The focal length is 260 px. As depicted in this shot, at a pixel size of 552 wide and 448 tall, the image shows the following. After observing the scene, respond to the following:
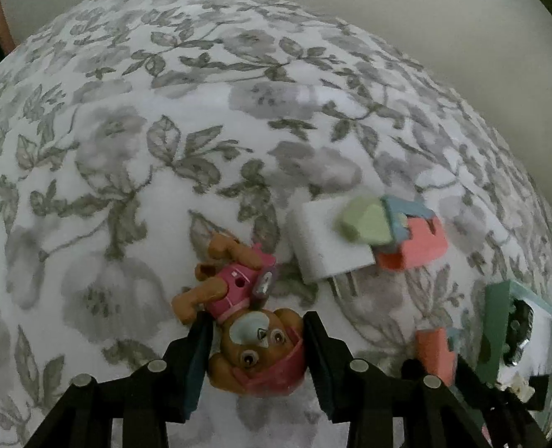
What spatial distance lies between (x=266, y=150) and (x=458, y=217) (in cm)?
18.5

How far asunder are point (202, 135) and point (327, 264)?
12.3cm

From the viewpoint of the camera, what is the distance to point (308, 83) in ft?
0.709

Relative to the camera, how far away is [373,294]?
0.511ft

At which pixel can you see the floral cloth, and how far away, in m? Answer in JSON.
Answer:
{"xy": [98, 184], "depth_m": 0.144}

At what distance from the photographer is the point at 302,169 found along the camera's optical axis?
0.177m

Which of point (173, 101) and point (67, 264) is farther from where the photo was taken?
point (173, 101)

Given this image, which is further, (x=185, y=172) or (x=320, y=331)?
(x=185, y=172)

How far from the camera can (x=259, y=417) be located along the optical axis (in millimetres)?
115

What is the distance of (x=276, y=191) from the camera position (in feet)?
0.547

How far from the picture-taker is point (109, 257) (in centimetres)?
13.0

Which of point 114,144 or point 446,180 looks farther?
point 446,180

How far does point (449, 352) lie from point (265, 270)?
0.477 ft

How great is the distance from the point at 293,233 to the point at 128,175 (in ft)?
0.381

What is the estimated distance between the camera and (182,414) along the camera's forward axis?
5.6 cm

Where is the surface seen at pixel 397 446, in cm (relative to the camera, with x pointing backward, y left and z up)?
(-11.9, -9.8, -16.0)

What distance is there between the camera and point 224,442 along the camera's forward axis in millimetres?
105

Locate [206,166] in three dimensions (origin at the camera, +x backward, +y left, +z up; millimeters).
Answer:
(-163, 46, 39)
